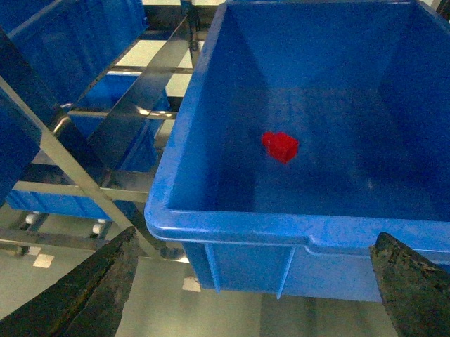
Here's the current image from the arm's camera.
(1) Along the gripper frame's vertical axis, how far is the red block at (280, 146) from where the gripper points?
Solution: 11.6 cm down
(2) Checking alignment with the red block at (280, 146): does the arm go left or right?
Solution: right
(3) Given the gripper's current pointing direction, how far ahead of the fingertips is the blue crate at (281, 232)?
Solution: 6.6 cm
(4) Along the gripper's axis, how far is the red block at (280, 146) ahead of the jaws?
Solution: 33.7 cm
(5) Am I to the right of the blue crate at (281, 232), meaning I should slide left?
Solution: no
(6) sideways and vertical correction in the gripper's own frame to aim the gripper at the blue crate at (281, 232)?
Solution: 2.4 cm to the right; 5.6 cm down
